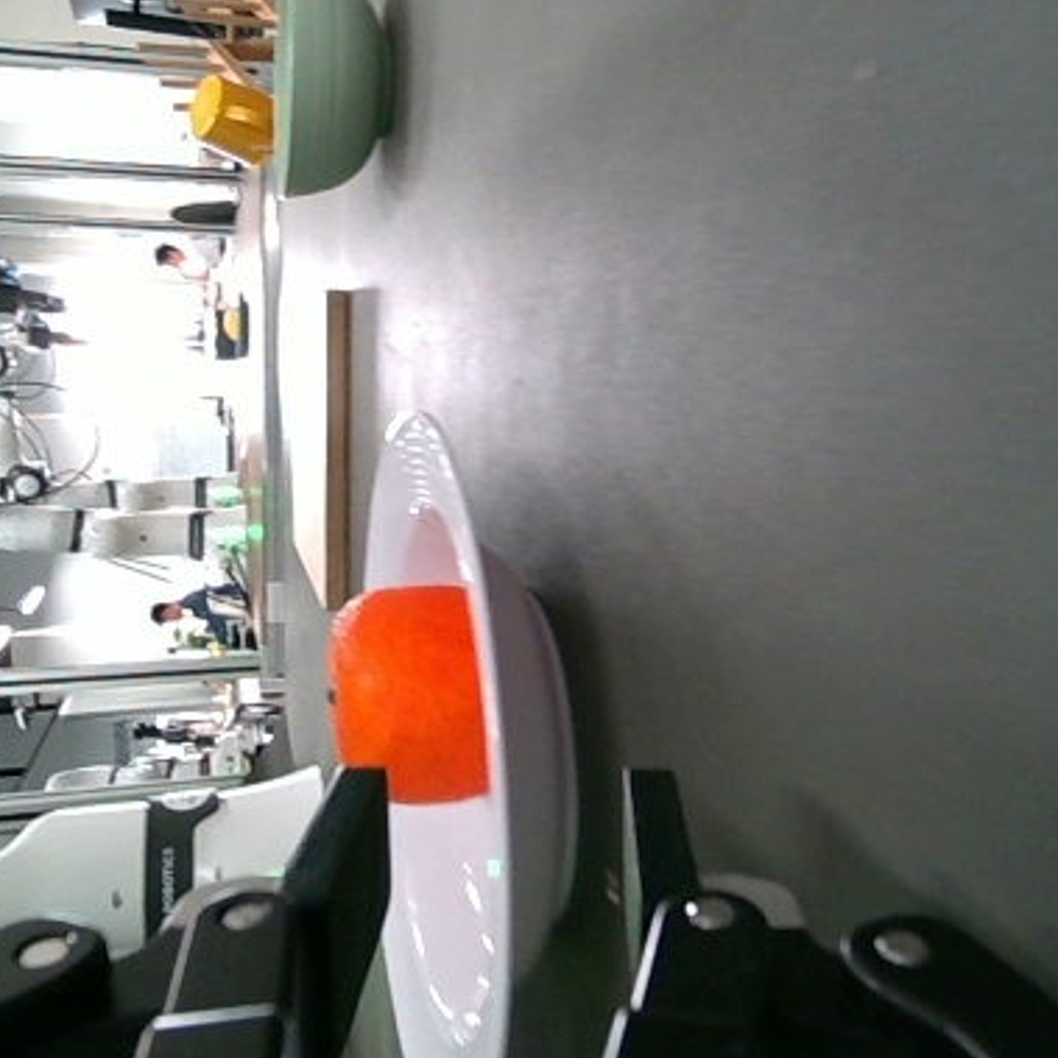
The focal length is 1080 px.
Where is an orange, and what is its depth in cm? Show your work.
Location: (411, 693)
Opposite edges: (396, 588), (416, 802)
Apparent size = √((416 − 396)² + (802 − 588)²) = 215 px
Real size ≈ 6.1 cm
Distance = focal length × real size / apparent size = 1080 × 6.1 / 215 = 30.6 cm
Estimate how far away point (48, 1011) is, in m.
0.104
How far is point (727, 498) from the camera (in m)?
0.210
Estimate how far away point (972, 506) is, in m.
0.143
